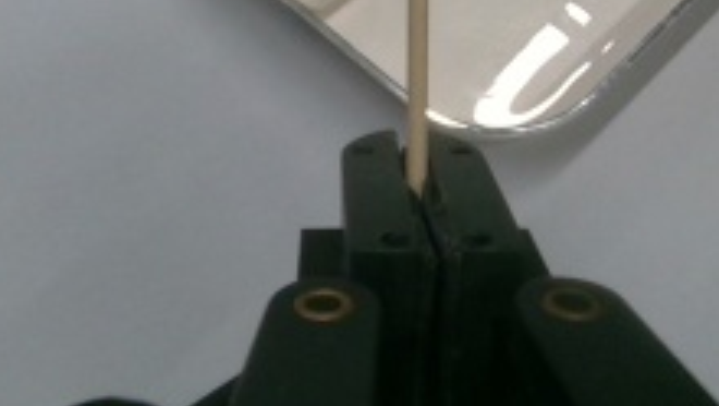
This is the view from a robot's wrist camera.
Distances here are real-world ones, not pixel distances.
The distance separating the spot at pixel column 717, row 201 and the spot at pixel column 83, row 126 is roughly 161 mm.
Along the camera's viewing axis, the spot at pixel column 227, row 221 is 173 mm out.
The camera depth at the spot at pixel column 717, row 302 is 167 mm.
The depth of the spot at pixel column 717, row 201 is 176 mm.
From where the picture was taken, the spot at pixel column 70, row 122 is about 182 mm away.
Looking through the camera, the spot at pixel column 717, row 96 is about 187 mm away.
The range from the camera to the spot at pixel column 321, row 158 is 179 mm.
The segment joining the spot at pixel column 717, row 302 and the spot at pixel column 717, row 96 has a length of 56 mm.
